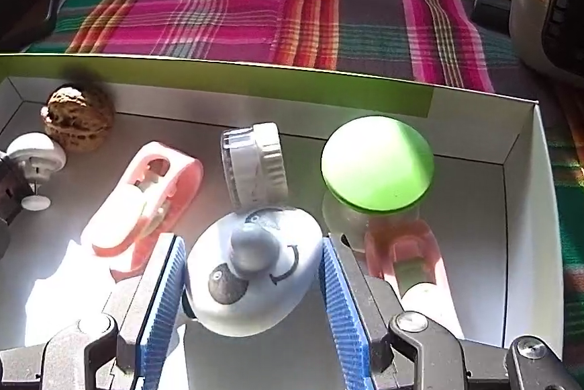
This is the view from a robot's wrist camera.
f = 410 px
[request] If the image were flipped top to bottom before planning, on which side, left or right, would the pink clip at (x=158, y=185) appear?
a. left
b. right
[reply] a.
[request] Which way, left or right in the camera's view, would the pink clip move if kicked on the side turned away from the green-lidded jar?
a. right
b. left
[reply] a.
